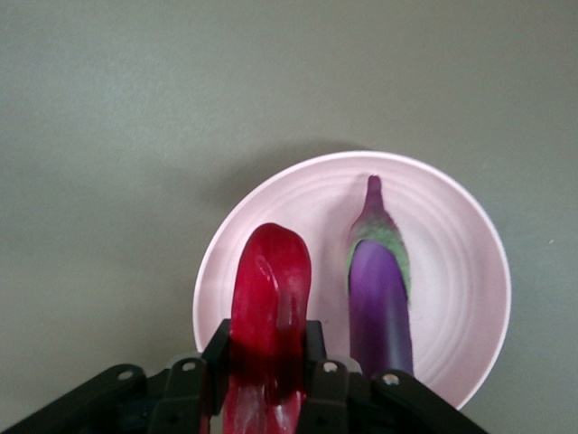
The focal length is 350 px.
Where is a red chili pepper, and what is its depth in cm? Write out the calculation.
Location: (265, 395)
Endpoints: (231, 327), (304, 332)
Apparent size = sqrt((304 - 231)^2 + (332 - 327)^2) = 73 px
True size ≈ 2.9 cm
Depth = focal length * true size / apparent size = 350 * 2.9 / 73 = 13.9 cm
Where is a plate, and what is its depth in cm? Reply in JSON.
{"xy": [458, 262], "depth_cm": 23.1}
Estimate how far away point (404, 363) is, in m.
0.176
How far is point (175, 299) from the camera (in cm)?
23.4
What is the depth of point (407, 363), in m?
0.178
